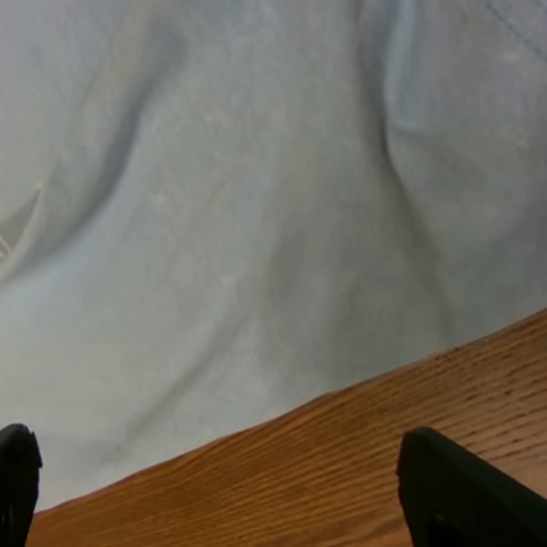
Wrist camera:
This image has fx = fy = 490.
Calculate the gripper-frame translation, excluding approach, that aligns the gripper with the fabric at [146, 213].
Before approaching the fabric at [146, 213], the arm must first move 2.8 centimeters to the left and 1.1 centimeters up.
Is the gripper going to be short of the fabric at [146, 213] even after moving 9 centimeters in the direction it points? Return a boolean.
True
